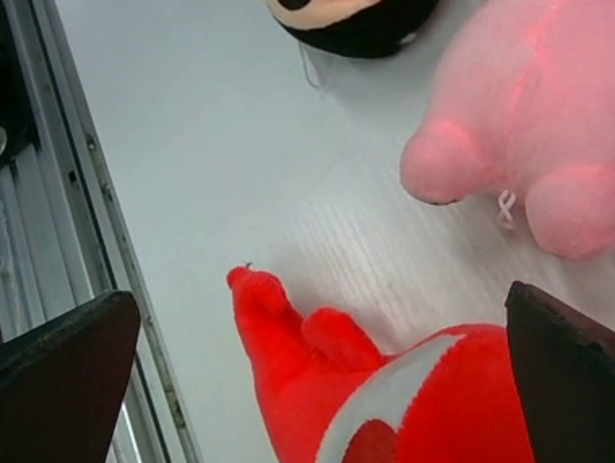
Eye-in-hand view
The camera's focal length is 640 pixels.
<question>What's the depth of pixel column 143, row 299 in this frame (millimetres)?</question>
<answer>422 mm.</answer>
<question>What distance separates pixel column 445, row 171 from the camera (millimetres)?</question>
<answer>259 mm.</answer>
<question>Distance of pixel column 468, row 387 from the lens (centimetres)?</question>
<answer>20.5 cm.</answer>
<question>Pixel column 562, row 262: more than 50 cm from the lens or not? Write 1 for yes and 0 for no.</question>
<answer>0</answer>
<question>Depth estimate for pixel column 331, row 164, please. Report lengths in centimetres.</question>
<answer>36.8 cm.</answer>
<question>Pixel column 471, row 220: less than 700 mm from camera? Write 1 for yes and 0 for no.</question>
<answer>1</answer>
